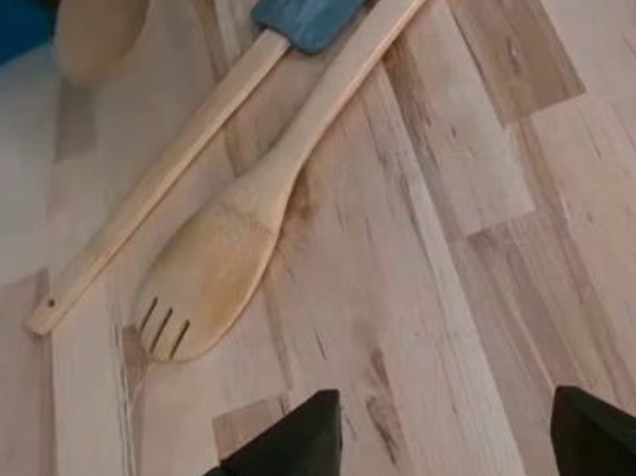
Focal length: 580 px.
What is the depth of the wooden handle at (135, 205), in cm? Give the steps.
Physical span ≈ 21.7 cm
Endpoints: (32, 330), (279, 34)
Span in the image = √((279 − 32)² + (330 − 34)²) = 386 px
Depth = focal length × physical span ÷ span in the image = 580 × 21.7 ÷ 386 = 32.6 cm
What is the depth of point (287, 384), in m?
0.271
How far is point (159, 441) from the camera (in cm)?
27.9
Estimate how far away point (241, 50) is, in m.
0.348
